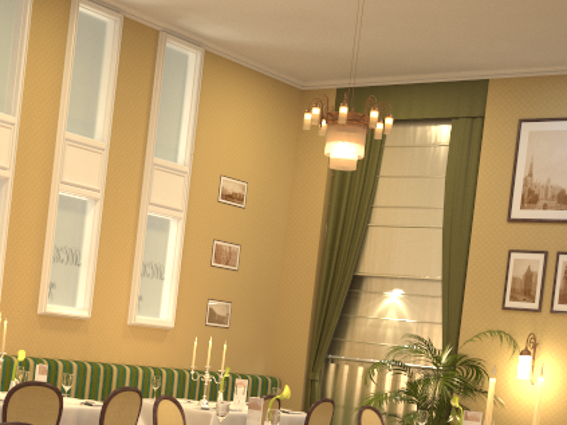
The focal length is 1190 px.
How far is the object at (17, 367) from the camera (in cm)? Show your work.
Endpoints: (21, 349), (14, 389)
Real size ≈ 31.4 cm
Size in pixels = √((21 - 14)² + (389 - 349)²) = 41 px
Depth = focal length × real size / size in pixels = 1190 × 31.4 / 41 = 911.4 cm
